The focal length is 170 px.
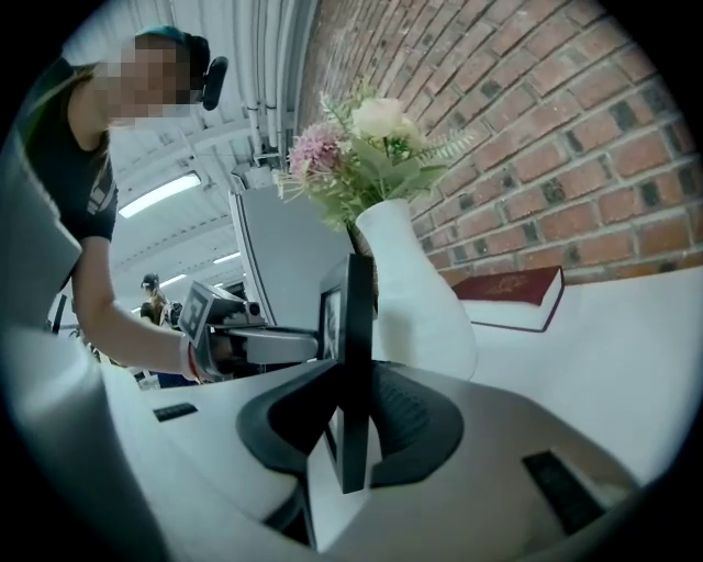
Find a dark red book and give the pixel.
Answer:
(512,295)

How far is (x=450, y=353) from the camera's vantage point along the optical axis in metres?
0.121

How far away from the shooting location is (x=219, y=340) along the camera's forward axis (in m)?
0.146

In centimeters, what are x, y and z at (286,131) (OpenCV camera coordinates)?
(-74.1, -163.5, 146.0)

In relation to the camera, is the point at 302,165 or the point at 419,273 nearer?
the point at 302,165

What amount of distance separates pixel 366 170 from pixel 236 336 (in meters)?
0.206

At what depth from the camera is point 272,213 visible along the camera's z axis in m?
0.764

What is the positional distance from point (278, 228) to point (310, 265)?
0.799ft

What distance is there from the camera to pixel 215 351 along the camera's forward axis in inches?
5.56

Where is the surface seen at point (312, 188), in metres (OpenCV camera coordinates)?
(-0.035, -0.078, 0.138)

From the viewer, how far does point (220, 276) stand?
4019 millimetres

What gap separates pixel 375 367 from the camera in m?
0.097

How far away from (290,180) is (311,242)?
70.4 cm

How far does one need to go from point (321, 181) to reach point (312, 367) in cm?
14.2

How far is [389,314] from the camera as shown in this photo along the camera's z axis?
0.156 meters

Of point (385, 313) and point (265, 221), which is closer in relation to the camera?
point (385, 313)

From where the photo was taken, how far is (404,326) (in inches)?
5.60

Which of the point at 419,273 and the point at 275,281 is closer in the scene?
the point at 419,273
